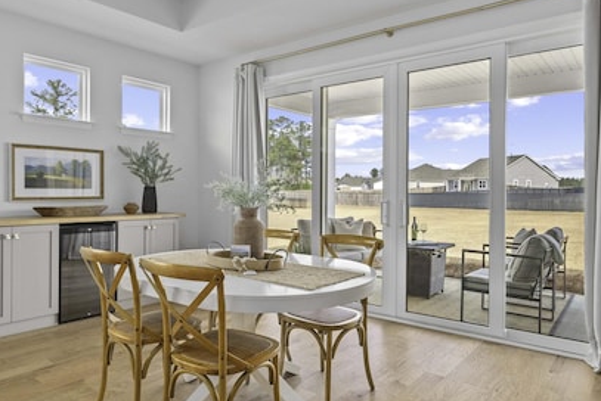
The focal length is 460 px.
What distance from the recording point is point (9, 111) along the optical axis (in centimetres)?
408

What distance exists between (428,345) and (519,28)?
7.78 ft

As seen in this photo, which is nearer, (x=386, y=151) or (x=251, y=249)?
(x=251, y=249)

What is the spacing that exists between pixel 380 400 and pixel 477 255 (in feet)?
5.10

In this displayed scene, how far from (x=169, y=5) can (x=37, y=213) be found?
86.2 inches

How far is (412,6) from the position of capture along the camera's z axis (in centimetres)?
360

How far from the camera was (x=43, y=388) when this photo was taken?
8.97ft

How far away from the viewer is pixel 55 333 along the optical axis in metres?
3.77

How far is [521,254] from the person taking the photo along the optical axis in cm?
331

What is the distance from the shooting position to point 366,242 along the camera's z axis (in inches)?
118

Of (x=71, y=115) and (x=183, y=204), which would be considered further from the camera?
(x=183, y=204)

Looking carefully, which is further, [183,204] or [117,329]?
[183,204]

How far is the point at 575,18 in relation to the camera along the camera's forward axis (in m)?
2.97

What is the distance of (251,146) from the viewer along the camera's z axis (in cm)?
484

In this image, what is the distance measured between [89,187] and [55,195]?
1.05 feet

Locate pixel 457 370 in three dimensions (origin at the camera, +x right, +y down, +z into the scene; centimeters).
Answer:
(100, 108, 287)

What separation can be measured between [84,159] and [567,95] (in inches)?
166

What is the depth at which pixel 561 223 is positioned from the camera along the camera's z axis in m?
3.20

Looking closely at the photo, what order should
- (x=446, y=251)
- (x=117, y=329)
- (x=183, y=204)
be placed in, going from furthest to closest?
(x=183, y=204)
(x=446, y=251)
(x=117, y=329)

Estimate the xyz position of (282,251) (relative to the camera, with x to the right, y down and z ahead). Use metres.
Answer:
(-0.11, 0.34, 3.05)

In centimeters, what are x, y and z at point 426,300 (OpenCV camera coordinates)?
(107, 84, 385)

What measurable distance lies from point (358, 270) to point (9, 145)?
332 centimetres

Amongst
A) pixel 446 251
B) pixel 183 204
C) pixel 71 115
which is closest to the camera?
pixel 446 251
